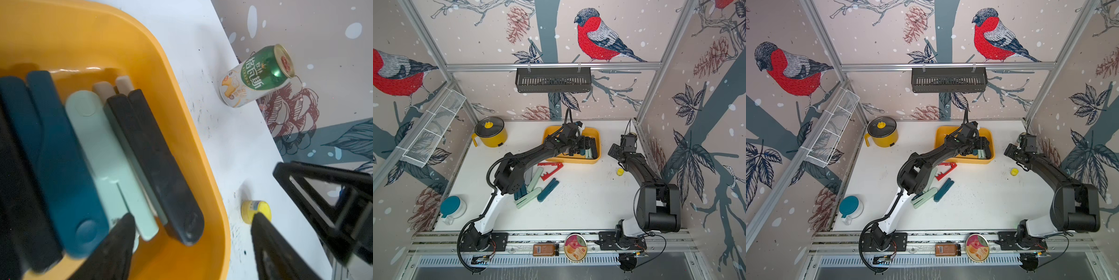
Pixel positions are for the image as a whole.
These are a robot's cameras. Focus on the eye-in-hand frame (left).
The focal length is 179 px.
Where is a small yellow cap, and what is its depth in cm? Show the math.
Location: (250, 206)
Opposite edges: (241, 213), (270, 209)
Apparent size = √((270 - 241)² + (213 - 209)²) = 29 px
True size ≈ 4.5 cm
Depth = focal length × true size / apparent size = 179 × 4.5 / 29 = 27.8 cm
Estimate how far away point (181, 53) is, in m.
0.304
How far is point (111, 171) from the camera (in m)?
0.156
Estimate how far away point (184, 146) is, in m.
0.176
